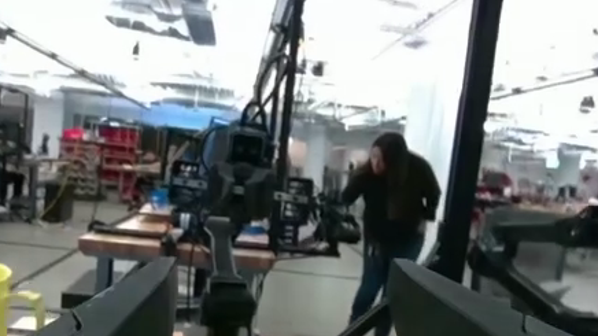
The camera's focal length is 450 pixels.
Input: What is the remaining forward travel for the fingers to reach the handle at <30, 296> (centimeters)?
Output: About 24.5 centimetres
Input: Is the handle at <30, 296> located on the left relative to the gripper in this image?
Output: Yep
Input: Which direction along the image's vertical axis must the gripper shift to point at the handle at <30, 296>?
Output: Down
